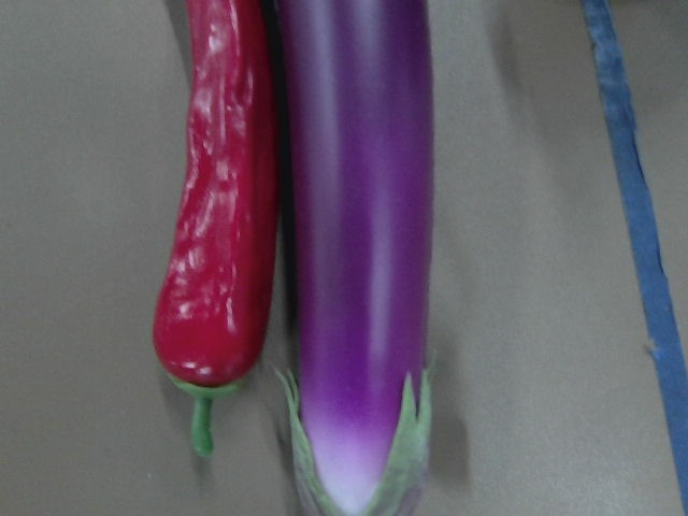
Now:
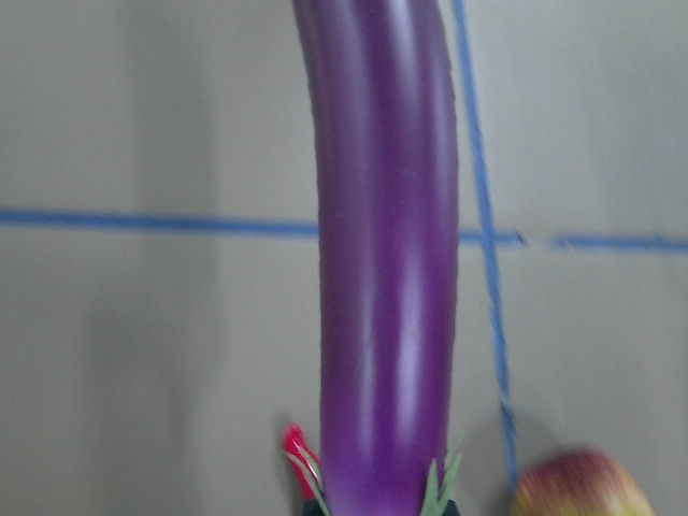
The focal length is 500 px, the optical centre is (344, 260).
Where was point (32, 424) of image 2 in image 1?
out of view
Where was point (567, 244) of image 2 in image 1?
out of view
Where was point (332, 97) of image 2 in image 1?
moved
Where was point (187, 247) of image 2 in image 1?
out of view
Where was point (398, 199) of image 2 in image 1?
moved
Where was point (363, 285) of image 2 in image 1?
moved
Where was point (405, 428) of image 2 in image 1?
moved
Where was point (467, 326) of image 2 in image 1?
out of view
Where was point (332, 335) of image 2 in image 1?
on the gripper
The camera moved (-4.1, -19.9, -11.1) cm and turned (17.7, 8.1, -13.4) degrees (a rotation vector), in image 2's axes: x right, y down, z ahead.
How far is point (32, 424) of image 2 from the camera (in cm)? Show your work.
Match in image 1: out of view, so can't triangulate
Depth ≈ 27.8 cm
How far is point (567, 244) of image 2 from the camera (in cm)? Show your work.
Match in image 1: out of view, so can't triangulate
Depth ≈ 36.9 cm
